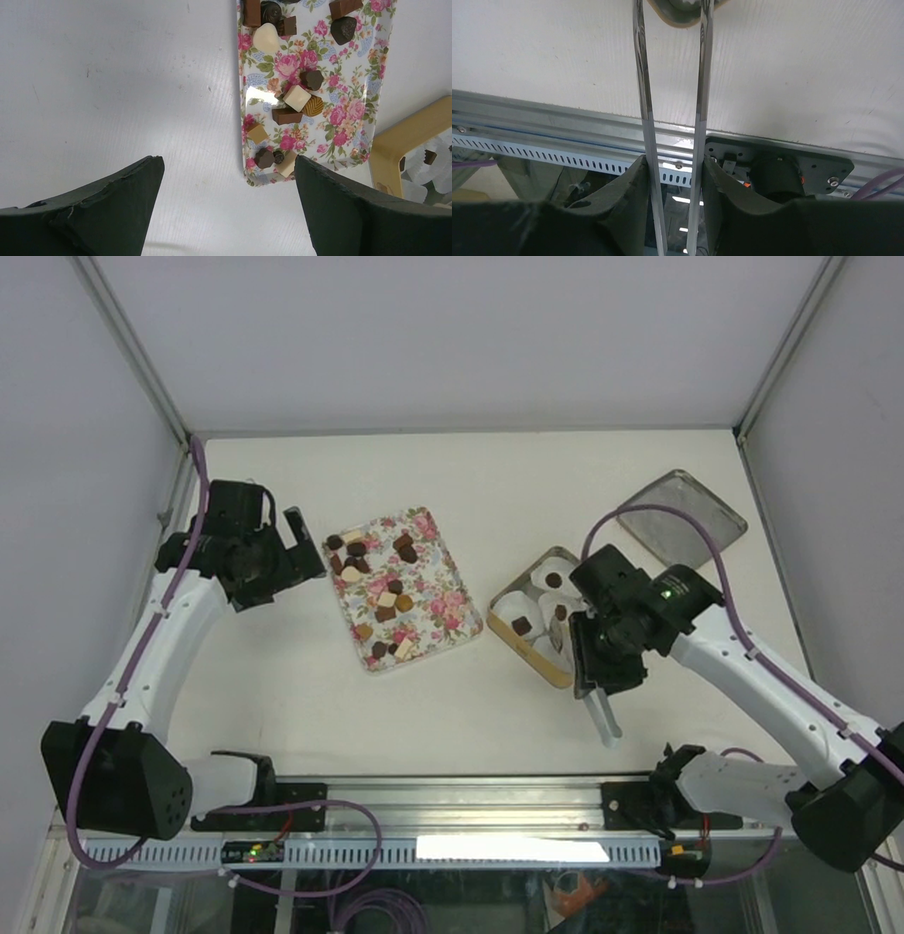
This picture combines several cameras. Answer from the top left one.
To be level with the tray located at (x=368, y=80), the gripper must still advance 7.5 in.
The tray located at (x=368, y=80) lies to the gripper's right.
